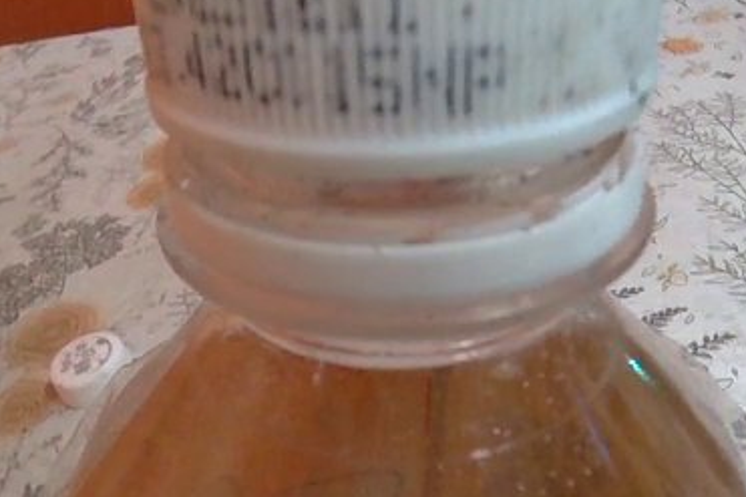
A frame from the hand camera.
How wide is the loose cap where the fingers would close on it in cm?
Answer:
3.1
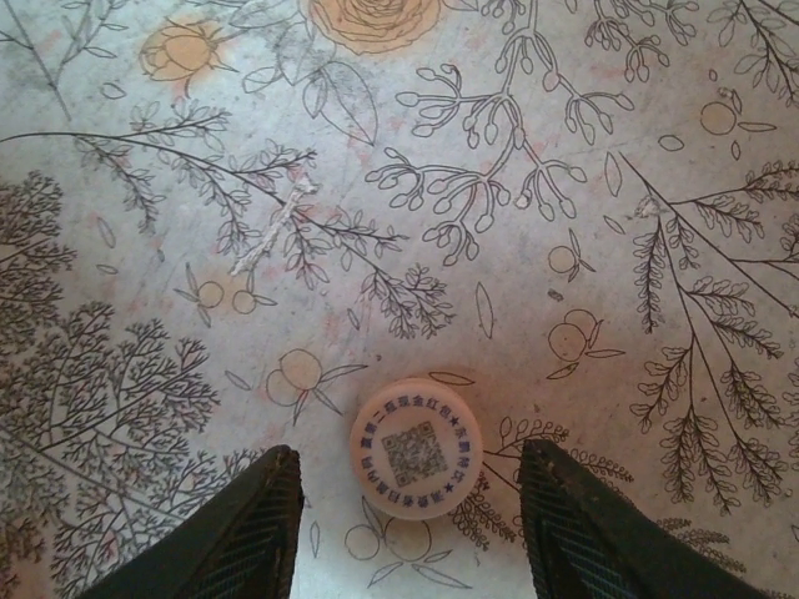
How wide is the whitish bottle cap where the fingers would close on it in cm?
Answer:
2.8
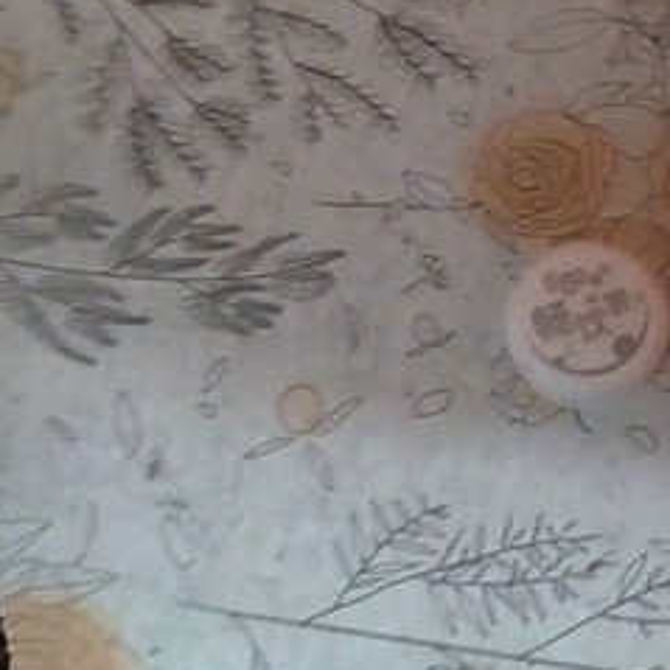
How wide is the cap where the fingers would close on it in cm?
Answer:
2.9
